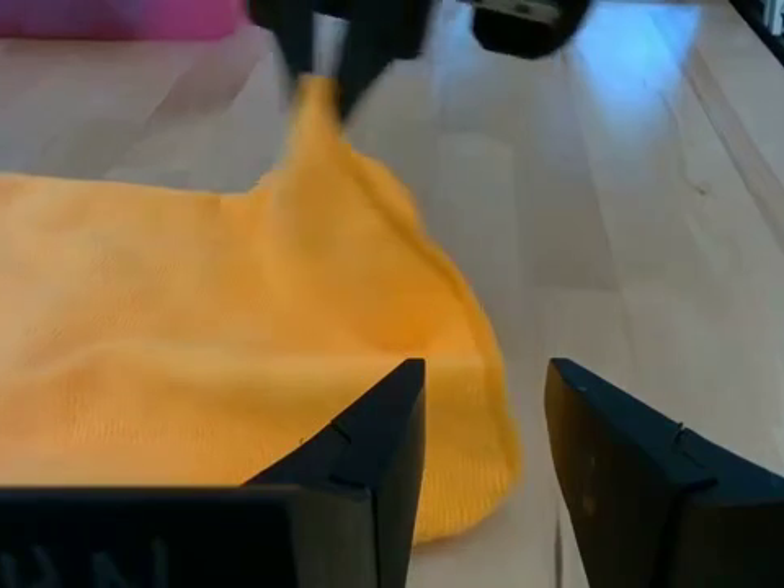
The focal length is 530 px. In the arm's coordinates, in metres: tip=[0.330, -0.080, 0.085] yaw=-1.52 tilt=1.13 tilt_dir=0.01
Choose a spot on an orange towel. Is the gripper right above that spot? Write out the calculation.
Orange towel: at (155, 325)
Going straight down, the gripper lands at: (446, 545)
Gap right in the picture ≈ -0.120 m
Gap up in the picture ≈ 0.081 m
Picture right, in the arm's axes = (cos(yaw), sin(yaw)) = (cos(-1.52), sin(-1.52)) = (0.051, -0.999)
Picture up, in the arm's axes = (-sin(yaw), cos(yaw)) = (0.999, 0.051)
Move = gap right × picture right + gap up × picture up = -0.120 × (0.051, -0.999) + 0.081 × (0.999, 0.051) = (0.075, 0.124) m
New position = tip + move = (0.330, -0.080) + (0.075, 0.124) = (0.405, 0.044) m
Distance to move = √(0.075² + 0.124²) = 0.145 m
Lined up (within 0.02 m)? 0.145 ≥ 0.02, so no
